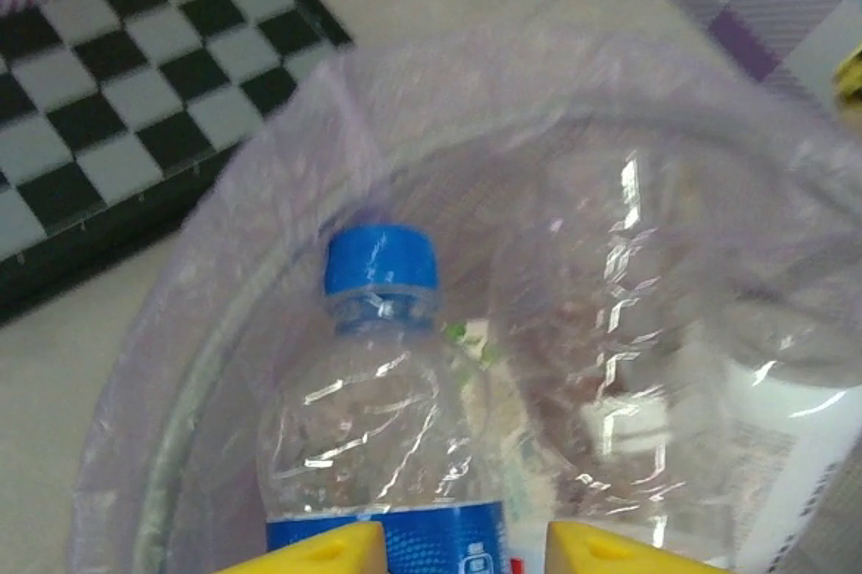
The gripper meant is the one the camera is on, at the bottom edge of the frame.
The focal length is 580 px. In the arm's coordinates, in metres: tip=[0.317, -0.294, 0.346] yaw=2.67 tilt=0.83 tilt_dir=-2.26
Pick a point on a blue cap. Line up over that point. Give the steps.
Blue cap: at (367, 256)
Where the gripper would land: (433, 551)
Error right in the picture ≈ -0.017 m
Error up in the picture ≈ 0.071 m
Picture right, in the arm's axes = (cos(yaw), sin(yaw)) = (cos(2.67), sin(2.67)) = (-0.891, 0.454)
Picture up, in the arm's axes = (-sin(yaw), cos(yaw)) = (-0.454, -0.891)
Move = error right × picture right + error up × picture up = -0.017 × (-0.891, 0.454) + 0.071 × (-0.454, -0.891) = (-0.017, -0.071) m
Target = tip + move = (0.317, -0.294) + (-0.017, -0.071) = (0.300, -0.365) m
Length of the move = √((-0.017)² + (-0.071)²) = 0.073 m
Already lined up (within 0.02 m)? 0.073 ≥ 0.02, so no
